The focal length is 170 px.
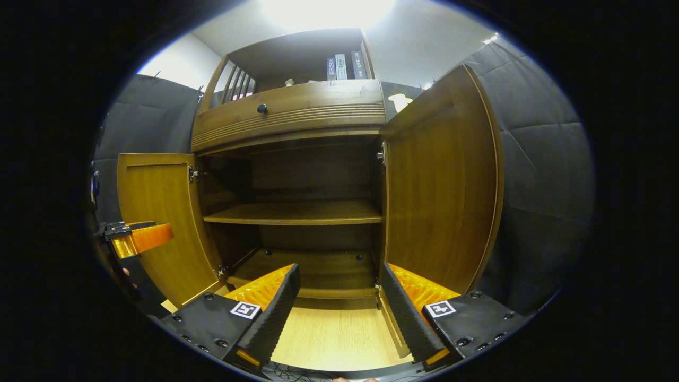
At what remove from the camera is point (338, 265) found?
2.088 ft

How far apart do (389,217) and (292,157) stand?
1.820 ft

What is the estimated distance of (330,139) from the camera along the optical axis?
39.7 cm

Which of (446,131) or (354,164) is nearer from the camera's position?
(446,131)

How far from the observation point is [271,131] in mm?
340

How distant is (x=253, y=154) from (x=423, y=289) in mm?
827

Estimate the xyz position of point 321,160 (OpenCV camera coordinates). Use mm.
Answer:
(-81, -168, 711)

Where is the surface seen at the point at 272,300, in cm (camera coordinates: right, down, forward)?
(-4.4, 7.6, 8.3)

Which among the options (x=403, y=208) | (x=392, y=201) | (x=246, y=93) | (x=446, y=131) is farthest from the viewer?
(x=246, y=93)

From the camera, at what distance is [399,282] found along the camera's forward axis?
0.104 m

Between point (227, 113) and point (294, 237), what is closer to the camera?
point (227, 113)

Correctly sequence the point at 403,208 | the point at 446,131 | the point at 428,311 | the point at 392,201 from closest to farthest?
1. the point at 428,311
2. the point at 446,131
3. the point at 403,208
4. the point at 392,201

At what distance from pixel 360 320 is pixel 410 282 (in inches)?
19.09

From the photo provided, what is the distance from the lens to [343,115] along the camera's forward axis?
32.7cm

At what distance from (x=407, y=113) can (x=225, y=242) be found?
689 millimetres

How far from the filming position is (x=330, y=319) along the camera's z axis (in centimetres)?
41.2

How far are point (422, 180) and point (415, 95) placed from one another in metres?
1.254

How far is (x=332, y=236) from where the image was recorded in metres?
0.779

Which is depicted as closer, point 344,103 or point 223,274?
point 344,103

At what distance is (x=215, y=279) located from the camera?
1.253ft

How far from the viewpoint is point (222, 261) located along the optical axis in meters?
0.456

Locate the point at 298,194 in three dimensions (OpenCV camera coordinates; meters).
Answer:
(-0.187, -0.003, 0.736)

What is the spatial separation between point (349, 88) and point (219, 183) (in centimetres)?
54.4
